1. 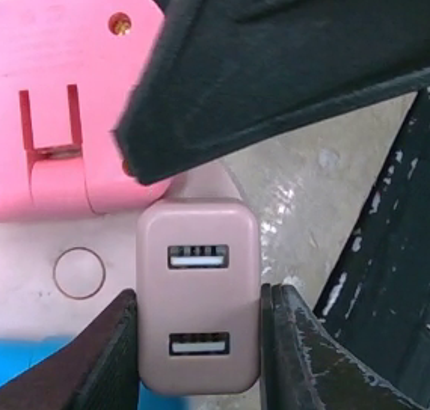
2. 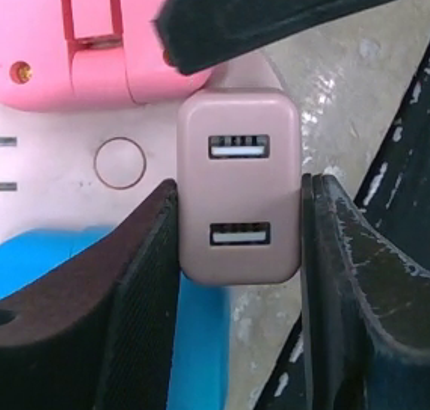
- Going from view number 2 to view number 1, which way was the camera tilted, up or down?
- Up.
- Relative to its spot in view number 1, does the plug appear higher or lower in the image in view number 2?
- Higher.
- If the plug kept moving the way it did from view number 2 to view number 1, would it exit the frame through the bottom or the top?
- The bottom.
